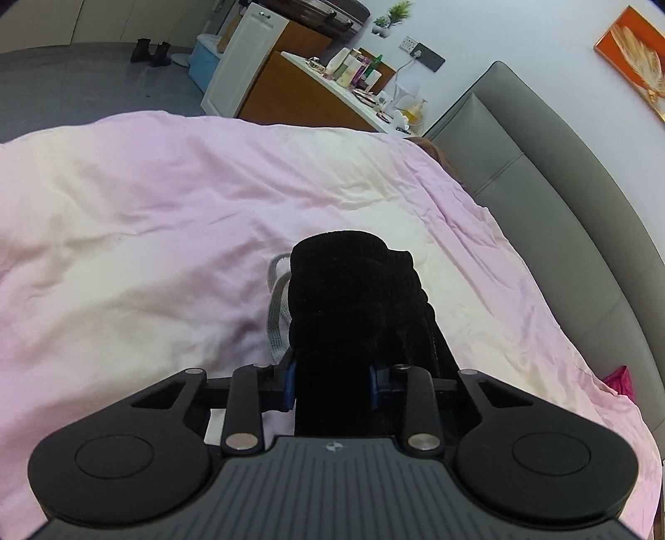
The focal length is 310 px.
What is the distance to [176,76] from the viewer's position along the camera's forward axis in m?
1.570

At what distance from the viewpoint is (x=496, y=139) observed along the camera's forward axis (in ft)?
2.993

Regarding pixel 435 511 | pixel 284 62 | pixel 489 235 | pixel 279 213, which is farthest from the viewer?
pixel 284 62

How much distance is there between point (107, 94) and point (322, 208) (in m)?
1.699

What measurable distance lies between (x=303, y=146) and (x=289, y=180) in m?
0.102

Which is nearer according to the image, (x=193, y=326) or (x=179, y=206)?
(x=193, y=326)

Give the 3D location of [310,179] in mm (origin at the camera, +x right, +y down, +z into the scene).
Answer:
(-30, -132, 393)

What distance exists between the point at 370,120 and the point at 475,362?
0.864m

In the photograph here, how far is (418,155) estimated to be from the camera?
0.682 metres

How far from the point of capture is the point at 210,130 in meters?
0.317

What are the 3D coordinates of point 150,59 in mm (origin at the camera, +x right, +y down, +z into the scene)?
(-1295, -1563, 1484)

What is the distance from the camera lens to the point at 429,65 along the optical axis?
43.79 inches

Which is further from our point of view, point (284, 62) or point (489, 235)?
point (284, 62)

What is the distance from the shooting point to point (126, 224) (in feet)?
0.687

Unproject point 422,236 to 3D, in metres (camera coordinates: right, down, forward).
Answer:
(0.155, -0.076, 0.520)

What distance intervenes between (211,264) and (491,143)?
1.060m

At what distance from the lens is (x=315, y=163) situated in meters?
0.419

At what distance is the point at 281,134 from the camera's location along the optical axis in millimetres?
414

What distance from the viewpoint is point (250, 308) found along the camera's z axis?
0.246 metres

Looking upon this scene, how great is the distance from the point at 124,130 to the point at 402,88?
127.2cm

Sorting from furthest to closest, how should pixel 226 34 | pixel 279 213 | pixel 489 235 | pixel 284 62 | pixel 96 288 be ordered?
pixel 226 34 → pixel 284 62 → pixel 489 235 → pixel 279 213 → pixel 96 288

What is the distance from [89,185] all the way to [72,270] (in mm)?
85

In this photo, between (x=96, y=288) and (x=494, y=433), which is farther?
(x=96, y=288)
